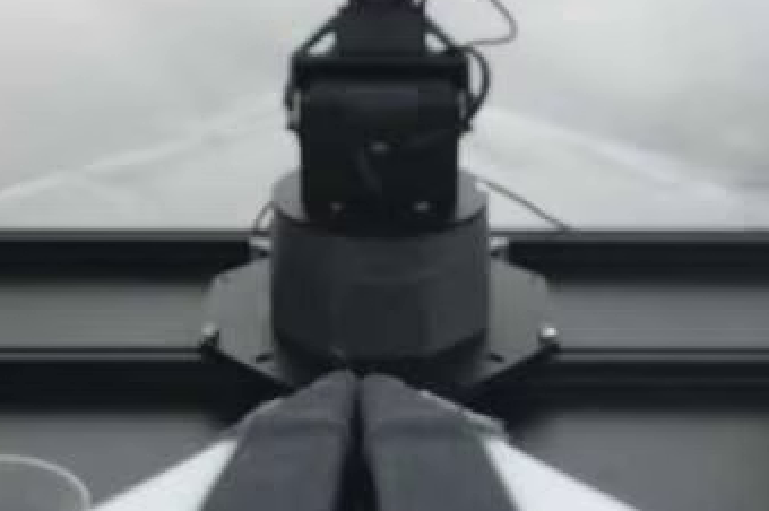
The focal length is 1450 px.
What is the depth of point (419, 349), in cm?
77.4
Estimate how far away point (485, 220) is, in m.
0.80
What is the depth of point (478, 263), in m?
0.79
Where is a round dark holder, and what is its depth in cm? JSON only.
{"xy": [419, 306], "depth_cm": 76.5}
